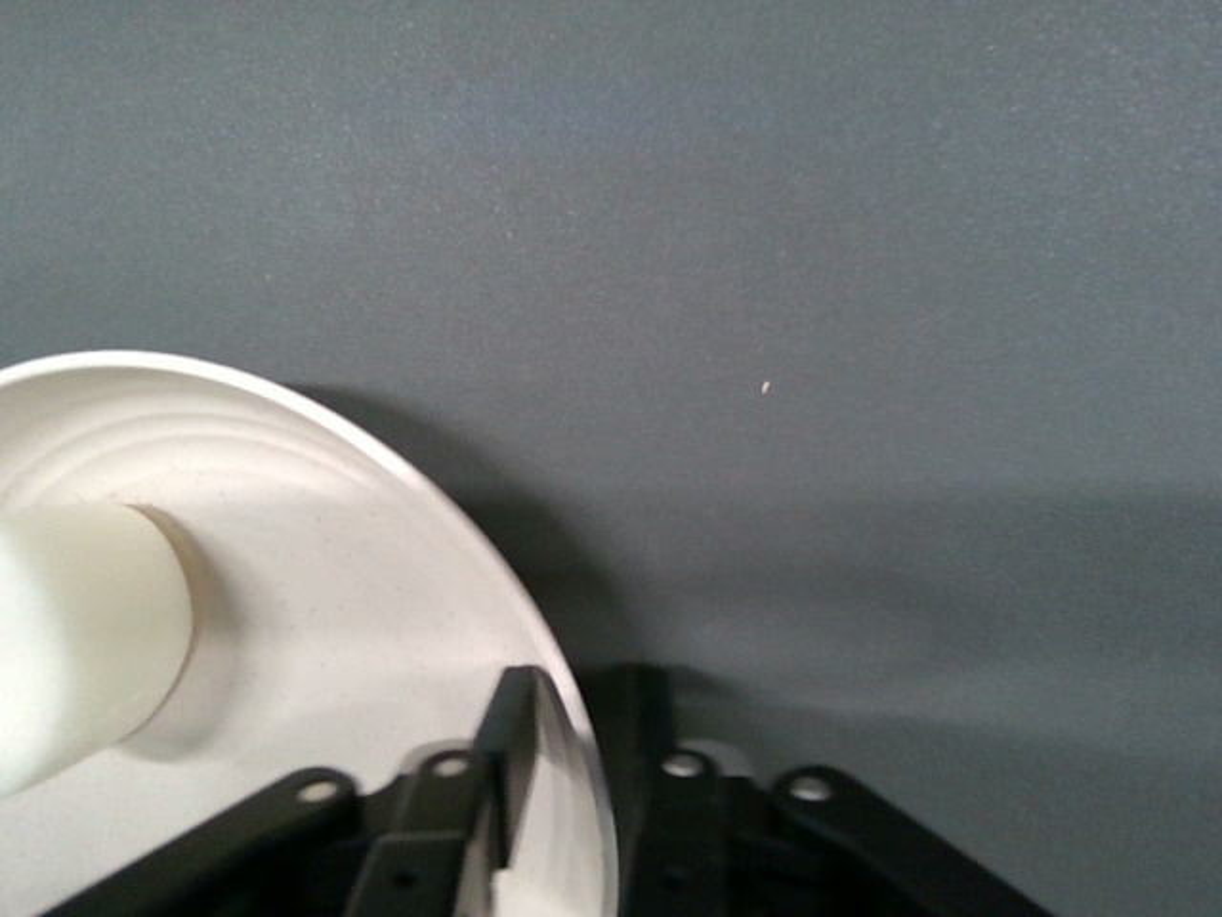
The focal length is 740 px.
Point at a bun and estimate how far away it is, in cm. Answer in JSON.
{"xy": [79, 640], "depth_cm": 14.2}
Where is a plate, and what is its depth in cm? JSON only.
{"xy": [325, 631], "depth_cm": 16.7}
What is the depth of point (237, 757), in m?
0.176
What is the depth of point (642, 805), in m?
0.112
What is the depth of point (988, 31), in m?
0.133
